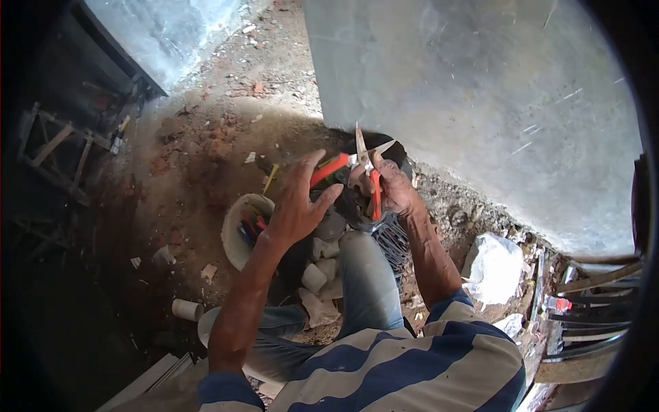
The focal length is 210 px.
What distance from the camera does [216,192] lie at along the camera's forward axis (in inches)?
34.13

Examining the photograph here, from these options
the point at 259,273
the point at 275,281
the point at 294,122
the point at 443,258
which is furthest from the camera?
the point at 294,122

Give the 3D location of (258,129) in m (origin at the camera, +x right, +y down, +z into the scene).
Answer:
(-0.342, -0.389, 0.960)

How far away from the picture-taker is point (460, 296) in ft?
1.01

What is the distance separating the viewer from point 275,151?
903mm

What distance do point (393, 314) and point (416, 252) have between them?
23.2 centimetres

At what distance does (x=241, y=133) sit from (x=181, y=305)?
0.87 metres

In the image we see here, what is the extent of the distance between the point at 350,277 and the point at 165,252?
0.97m

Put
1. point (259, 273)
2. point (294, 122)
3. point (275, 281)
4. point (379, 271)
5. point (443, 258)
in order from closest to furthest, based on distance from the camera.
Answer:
point (259, 273) → point (443, 258) → point (379, 271) → point (275, 281) → point (294, 122)

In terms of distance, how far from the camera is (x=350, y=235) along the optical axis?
614mm

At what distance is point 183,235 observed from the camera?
0.86 m

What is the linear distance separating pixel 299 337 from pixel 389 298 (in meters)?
0.46

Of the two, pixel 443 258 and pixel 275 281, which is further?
pixel 275 281

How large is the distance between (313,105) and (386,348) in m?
1.05

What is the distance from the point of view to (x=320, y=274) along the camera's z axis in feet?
2.30

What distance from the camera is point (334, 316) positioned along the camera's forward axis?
68.7 cm

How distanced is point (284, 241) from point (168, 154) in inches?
46.41

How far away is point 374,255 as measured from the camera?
1.853 feet

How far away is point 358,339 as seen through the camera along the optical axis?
14.63 inches

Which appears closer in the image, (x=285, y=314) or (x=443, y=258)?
(x=443, y=258)

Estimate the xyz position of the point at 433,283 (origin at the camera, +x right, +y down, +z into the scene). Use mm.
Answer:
(206, 145, 355)

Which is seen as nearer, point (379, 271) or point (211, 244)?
point (379, 271)

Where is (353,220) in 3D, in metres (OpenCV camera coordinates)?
(0.071, 0.032, 0.561)
